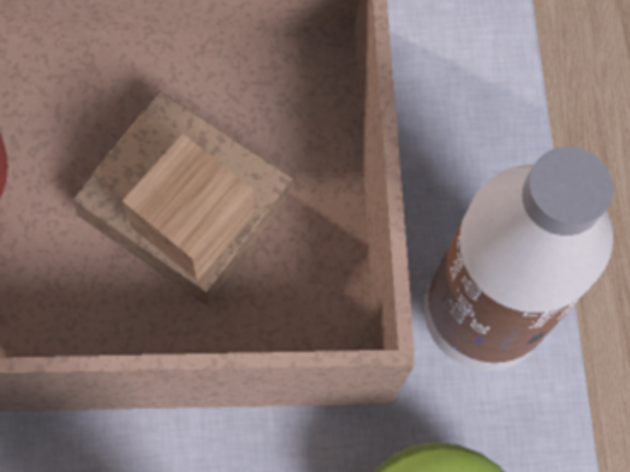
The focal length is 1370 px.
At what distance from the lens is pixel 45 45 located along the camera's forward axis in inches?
26.83

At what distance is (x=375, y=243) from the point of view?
2.075 feet

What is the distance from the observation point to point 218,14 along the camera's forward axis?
0.676 metres

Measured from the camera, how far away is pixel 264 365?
562mm

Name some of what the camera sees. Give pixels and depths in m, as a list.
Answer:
- bottle (521, 259): 0.526 m
- cube (190, 207): 0.589 m

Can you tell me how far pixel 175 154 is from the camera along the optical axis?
0.596m

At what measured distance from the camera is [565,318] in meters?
0.657

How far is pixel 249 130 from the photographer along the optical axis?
0.674 meters
